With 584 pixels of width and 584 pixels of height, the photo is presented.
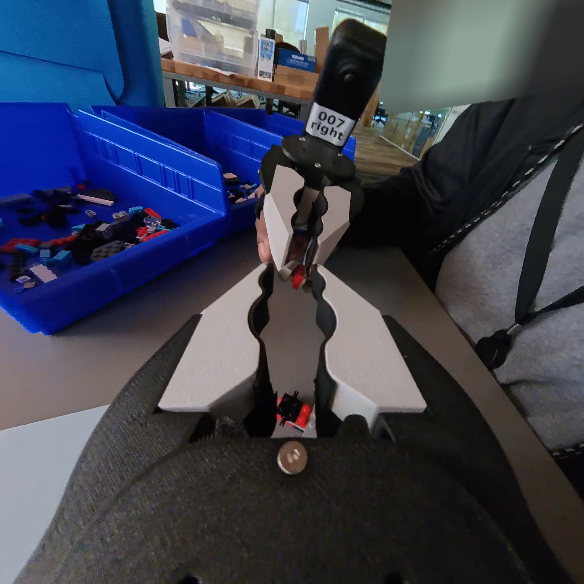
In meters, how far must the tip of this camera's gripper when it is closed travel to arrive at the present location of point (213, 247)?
0.214

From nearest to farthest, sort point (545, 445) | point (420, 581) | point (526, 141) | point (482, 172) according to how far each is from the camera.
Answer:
point (420, 581) → point (545, 445) → point (526, 141) → point (482, 172)

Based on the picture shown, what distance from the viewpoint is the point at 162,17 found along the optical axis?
1.463 m

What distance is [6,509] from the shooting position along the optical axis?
128 mm

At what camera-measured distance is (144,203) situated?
35.6 centimetres

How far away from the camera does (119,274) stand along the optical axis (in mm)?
210

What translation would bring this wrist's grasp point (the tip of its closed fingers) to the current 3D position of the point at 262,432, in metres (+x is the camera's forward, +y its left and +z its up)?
(0.023, 0.021, -0.116)

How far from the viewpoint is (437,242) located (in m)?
0.359

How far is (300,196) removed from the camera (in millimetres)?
203

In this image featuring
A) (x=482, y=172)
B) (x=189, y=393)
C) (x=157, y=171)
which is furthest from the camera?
(x=157, y=171)

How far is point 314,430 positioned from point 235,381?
0.428ft

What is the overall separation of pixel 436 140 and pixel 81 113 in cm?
542.8

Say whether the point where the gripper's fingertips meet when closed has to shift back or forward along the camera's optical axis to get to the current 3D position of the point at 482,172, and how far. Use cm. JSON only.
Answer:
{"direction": "forward", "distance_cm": 13.2}

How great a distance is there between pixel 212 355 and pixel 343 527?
0.053 metres

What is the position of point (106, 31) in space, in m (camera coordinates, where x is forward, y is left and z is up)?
(0.352, 0.268, 0.375)

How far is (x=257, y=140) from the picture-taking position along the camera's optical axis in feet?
1.515

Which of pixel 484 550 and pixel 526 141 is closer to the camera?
pixel 484 550

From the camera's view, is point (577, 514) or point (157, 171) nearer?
point (577, 514)

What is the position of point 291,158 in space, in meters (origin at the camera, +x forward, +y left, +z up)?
(0.213, 0.001, 0.116)

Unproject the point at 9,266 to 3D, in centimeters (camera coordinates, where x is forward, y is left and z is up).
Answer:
(24.3, 28.0, 2.5)

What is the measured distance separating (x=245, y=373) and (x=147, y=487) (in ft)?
0.104

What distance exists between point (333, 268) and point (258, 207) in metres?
0.160

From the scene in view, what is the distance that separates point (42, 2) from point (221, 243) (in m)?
0.387

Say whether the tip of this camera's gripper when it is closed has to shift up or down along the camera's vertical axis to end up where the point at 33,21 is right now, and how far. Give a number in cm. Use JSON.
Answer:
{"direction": "up", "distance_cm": 34.7}

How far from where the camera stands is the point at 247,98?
2.675 metres

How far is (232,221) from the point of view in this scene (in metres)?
0.321

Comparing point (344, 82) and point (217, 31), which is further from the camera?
point (217, 31)
